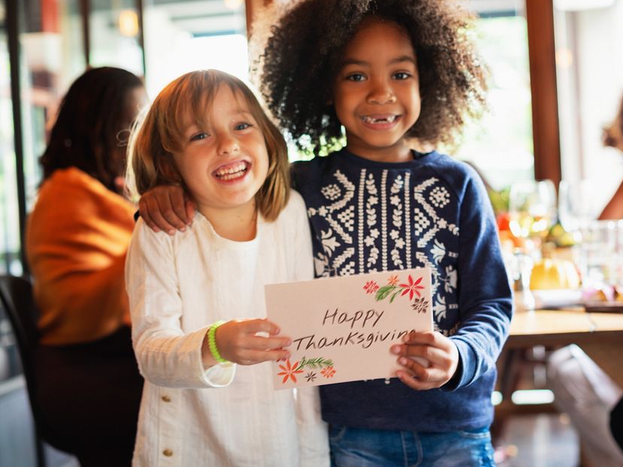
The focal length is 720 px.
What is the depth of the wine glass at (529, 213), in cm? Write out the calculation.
Endpoints: (532, 181), (532, 238)
Physical size ≈ 20.9 cm
Apparent size = 238 - 181 = 57 px
Depth = focal length · physical size / apparent size = 720 · 20.9 / 57 = 264.0 cm
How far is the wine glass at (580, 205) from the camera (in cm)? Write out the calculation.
Endpoints: (576, 180), (576, 229)
Physical size ≈ 21.7 cm
Apparent size = 229 - 180 = 49 px
Depth = focal length · physical size / apparent size = 720 · 21.7 / 49 = 318.9 cm
